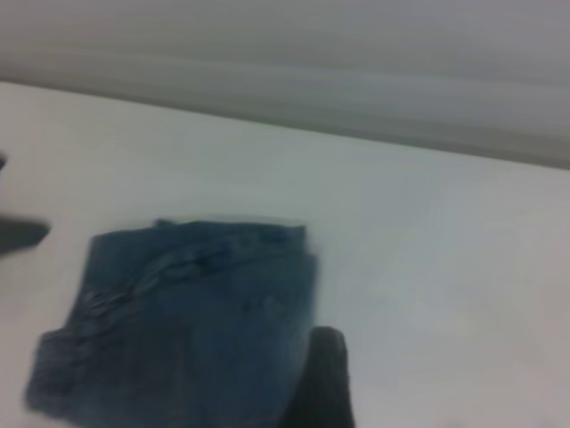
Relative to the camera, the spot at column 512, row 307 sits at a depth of 532 millimetres.
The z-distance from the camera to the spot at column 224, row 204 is 641 millimetres.
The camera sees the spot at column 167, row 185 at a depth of 668 millimetres.
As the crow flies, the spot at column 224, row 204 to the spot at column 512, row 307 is 328 millimetres.
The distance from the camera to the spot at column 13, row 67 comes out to 784 millimetres.
